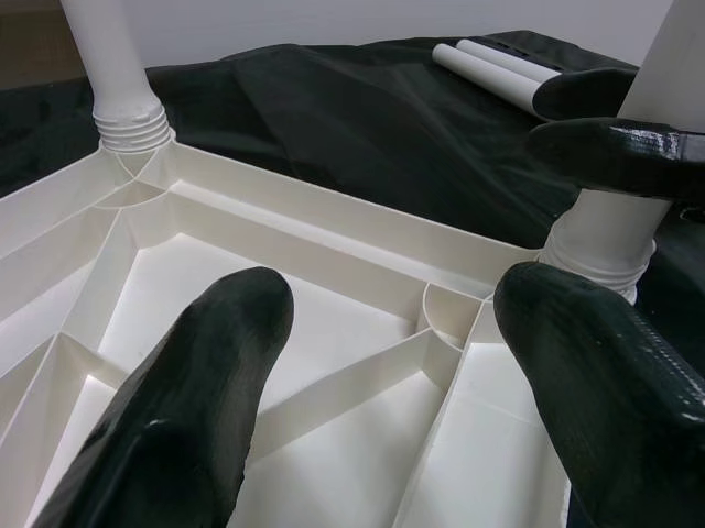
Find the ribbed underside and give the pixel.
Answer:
(329, 330)

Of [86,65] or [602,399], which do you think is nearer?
[602,399]

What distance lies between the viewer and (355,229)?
286 millimetres

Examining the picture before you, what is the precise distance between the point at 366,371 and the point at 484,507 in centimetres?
7.0

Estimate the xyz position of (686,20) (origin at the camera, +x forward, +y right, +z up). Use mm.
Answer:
(149, 110, 80)

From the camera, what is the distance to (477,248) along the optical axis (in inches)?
9.85

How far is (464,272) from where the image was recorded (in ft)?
0.860

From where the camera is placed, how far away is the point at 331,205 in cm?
28.4

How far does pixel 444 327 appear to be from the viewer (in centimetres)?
23.7

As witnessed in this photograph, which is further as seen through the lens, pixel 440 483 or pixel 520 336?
pixel 440 483

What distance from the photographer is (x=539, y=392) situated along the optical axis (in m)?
0.083

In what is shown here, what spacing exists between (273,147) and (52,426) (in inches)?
11.41

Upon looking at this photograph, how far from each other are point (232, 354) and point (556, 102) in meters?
0.205

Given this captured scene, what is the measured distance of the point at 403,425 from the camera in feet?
0.664

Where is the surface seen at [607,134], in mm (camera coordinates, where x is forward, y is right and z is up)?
(144, 81, 41)

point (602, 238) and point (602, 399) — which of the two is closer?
point (602, 399)

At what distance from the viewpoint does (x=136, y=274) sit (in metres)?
0.276

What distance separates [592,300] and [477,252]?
0.599 feet
